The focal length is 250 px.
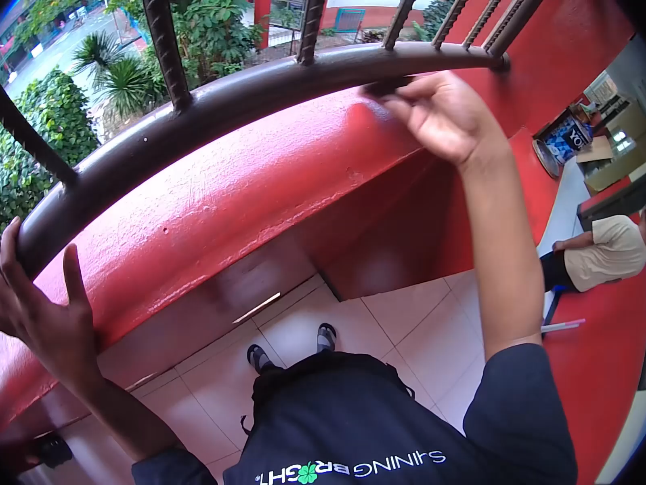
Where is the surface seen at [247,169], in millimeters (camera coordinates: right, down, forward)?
(-74, -72, 230)

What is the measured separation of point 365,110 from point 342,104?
0.101ft

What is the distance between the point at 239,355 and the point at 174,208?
1.282m

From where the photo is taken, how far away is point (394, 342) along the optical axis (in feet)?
4.769

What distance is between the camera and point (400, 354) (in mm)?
1426

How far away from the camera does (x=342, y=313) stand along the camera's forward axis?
1.456 metres

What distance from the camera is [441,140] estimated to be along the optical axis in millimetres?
199

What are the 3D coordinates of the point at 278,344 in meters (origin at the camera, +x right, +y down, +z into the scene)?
(-0.251, 0.579, 1.306)

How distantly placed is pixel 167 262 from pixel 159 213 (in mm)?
50

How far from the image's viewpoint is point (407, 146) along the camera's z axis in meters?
0.278

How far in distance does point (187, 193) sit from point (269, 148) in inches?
3.76

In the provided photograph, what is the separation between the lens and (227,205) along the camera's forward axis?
216mm

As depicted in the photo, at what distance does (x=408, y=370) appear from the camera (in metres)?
1.430

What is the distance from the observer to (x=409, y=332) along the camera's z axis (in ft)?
4.638

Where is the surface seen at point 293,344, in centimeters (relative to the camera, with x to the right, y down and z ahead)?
(-16.2, 57.8, 131.9)

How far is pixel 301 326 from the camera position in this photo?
1.381 m
